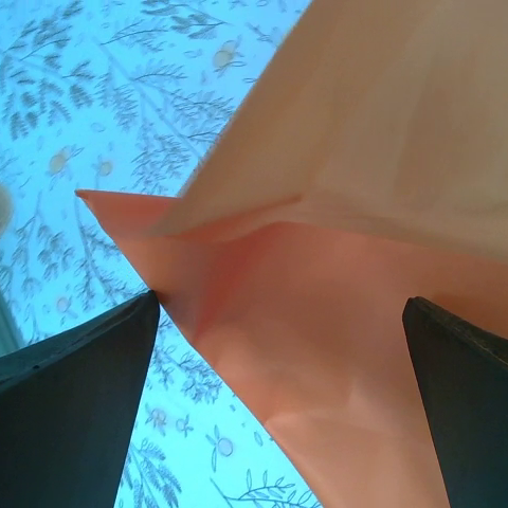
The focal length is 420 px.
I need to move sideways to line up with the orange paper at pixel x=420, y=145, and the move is 6 cm to the right.
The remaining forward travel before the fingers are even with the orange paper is 8 cm.
